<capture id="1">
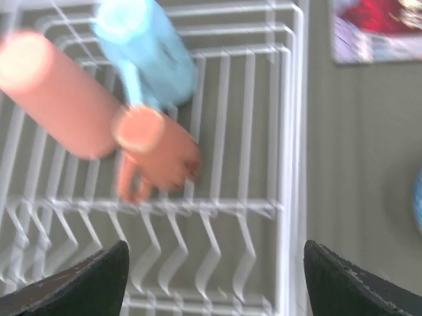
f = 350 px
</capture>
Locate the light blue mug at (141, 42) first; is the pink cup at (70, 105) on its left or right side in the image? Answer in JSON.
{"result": "left"}
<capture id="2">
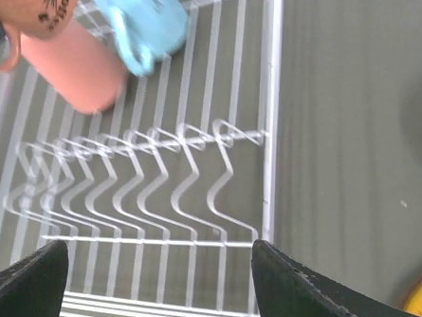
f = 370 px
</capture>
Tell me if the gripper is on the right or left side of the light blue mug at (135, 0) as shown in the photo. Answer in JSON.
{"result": "right"}
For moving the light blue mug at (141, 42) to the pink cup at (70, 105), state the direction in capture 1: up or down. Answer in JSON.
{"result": "down"}
